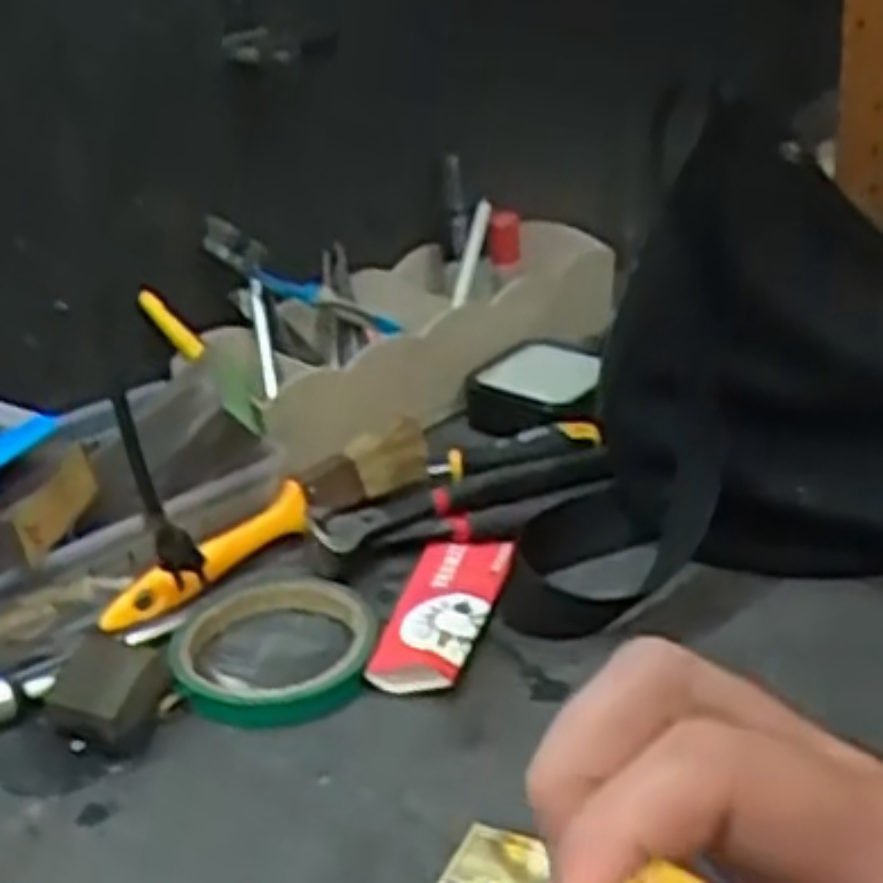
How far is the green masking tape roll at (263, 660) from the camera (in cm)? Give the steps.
Edges: (167, 651), (373, 651)
Actual span ≈ 8.9 cm
Span in the image = 373 − 167 = 206 px
Focal length ≈ 1360 px
Distance from the camera = focal length × actual span ÷ span in the image = 1360 × 8.9 ÷ 206 = 58.8 cm
